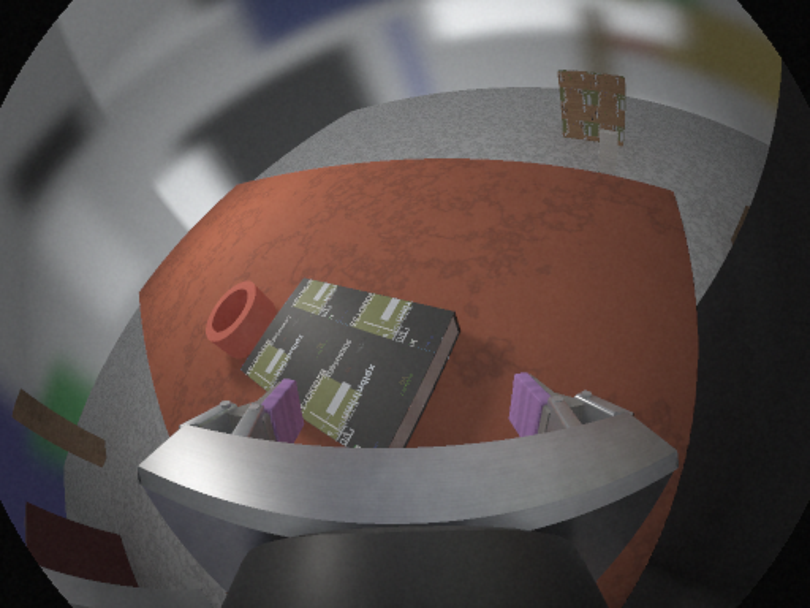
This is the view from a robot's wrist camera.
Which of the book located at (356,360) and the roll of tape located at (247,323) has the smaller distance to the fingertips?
book
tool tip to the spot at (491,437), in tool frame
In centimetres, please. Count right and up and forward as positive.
[6.9, -6.8, 5.9]
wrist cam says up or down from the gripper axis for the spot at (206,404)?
down
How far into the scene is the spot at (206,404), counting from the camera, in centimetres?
31.8
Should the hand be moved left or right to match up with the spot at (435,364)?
right
